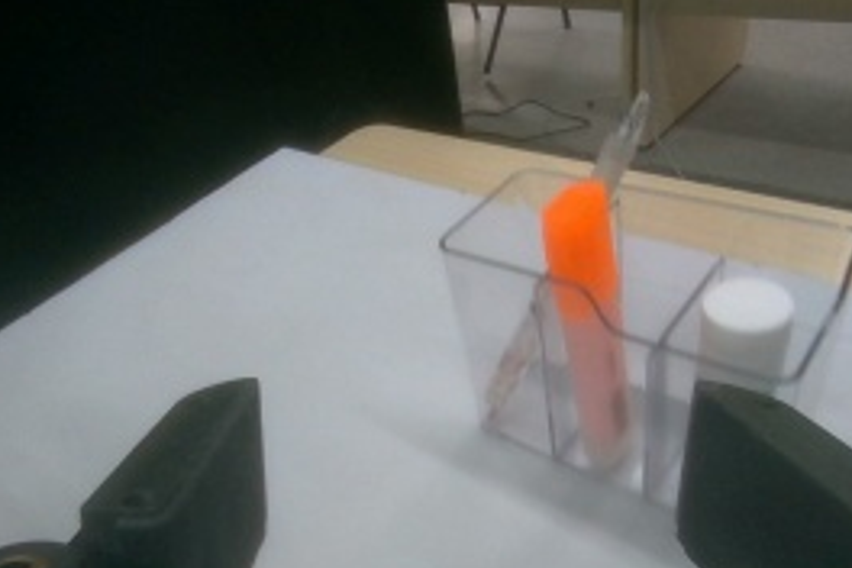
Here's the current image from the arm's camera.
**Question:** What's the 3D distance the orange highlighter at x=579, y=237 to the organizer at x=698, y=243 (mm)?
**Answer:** 65

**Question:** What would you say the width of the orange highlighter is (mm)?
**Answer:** 19

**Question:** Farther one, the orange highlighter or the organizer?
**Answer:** organizer

